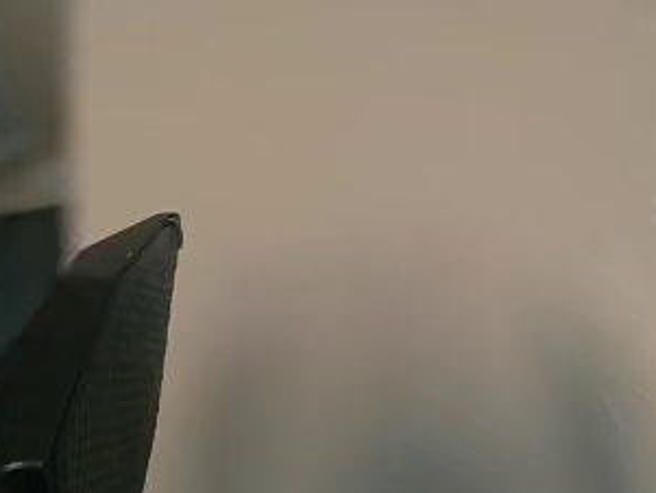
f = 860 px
Prompt: Find the depth of the spot at pixel (173,428).
Response: around 220 millimetres

Prompt: how far apart the spot at pixel (445,465) and the spot at pixel (471,40)
Response: around 184 millimetres

Prompt: From where this photo was taken, how far away is the spot at pixel (471,40)?
Response: around 333 millimetres

Prompt: Quick check: how far is the spot at pixel (173,428) from the spot at pixel (201,441)?
Response: around 8 millimetres

Prompt: Report the depth value at the spot at pixel (513,29).
Response: around 337 millimetres

Prompt: Guess how far the spot at pixel (445,465) is from the lens.
Response: around 210 millimetres

